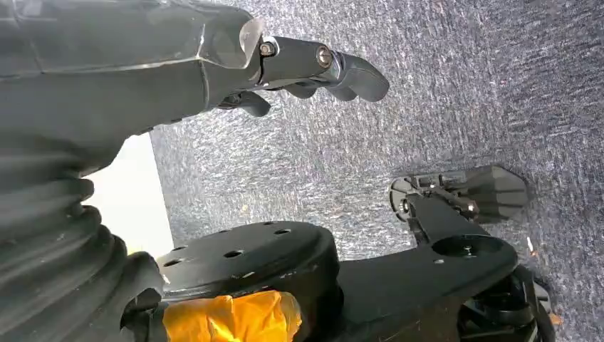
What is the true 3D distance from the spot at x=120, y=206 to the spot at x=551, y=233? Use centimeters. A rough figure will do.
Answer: 97 cm
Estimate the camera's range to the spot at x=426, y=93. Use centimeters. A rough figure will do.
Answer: 47 cm
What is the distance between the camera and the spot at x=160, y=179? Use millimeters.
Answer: 1013 mm
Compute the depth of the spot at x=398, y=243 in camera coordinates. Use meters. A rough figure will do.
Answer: 0.53 m
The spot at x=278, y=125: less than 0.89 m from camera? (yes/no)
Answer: yes
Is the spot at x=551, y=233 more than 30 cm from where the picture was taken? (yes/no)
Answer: yes
